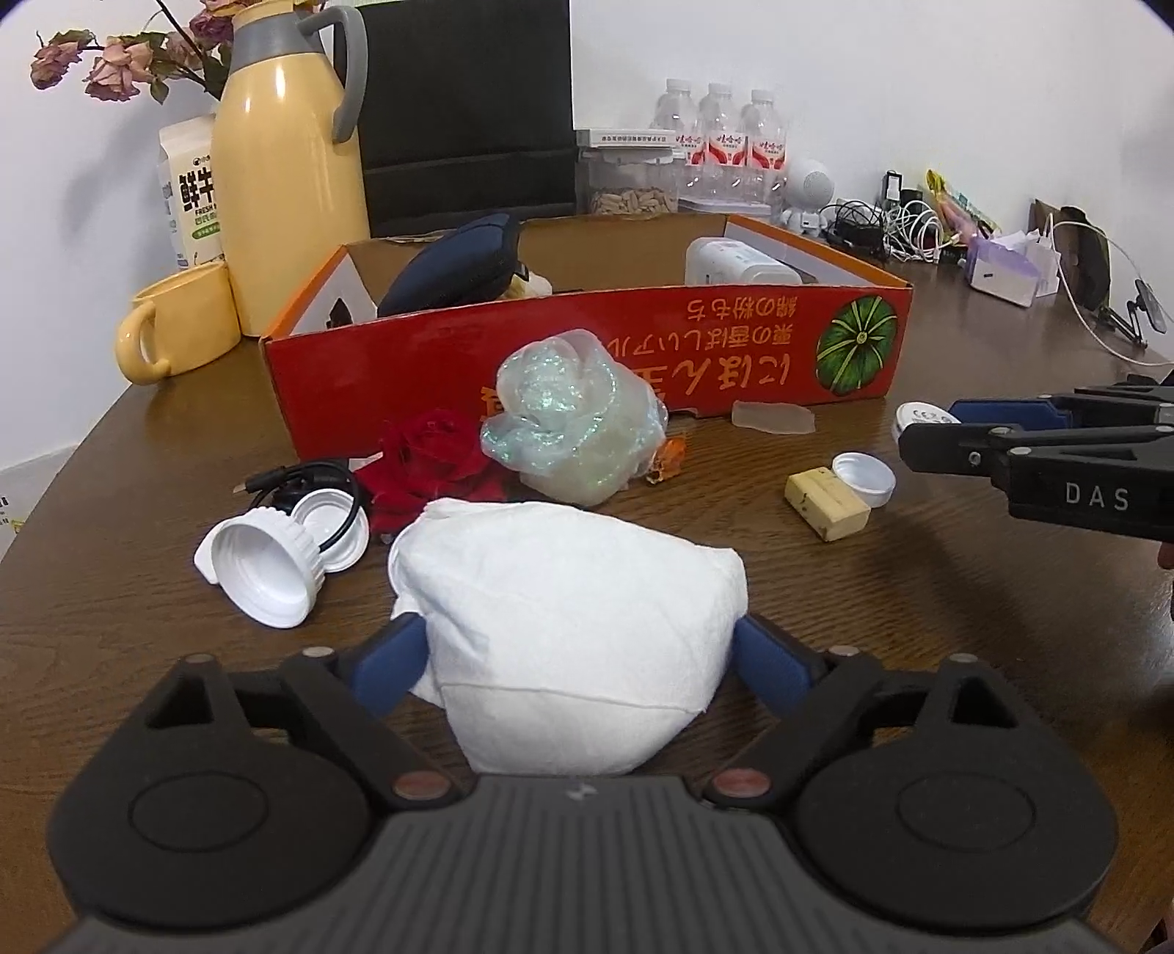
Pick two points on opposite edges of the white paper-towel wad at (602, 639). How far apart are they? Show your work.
Actual span ~ 7.9 cm
Edge pixels: (428, 639), (732, 639)
Span in pixels = 732 - 428 = 304 px
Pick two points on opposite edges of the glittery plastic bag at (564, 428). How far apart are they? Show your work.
Actual span ~ 5.5 cm
Edge pixels: (523, 482), (616, 362)
Span in pixels = sqrt((616 - 523)**2 + (482 - 362)**2) = 152 px
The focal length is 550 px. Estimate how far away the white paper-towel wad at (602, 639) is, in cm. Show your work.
Distance from the camera = focal length * actual span / span in pixels = 550 * 7.9 / 304 = 14.3 cm
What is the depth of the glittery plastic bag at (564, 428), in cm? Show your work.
Distance from the camera = focal length * actual span / span in pixels = 550 * 5.5 / 152 = 19.9 cm
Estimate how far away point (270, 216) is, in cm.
35.2
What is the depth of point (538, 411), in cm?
18.8
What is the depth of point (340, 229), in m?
0.393
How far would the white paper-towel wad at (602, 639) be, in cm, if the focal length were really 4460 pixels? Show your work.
Distance from the camera = focal length * actual span / span in pixels = 4460 * 7.9 / 304 = 115.9 cm
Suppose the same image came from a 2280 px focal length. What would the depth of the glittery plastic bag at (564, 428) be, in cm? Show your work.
Distance from the camera = focal length * actual span / span in pixels = 2280 * 5.5 / 152 = 82.5 cm
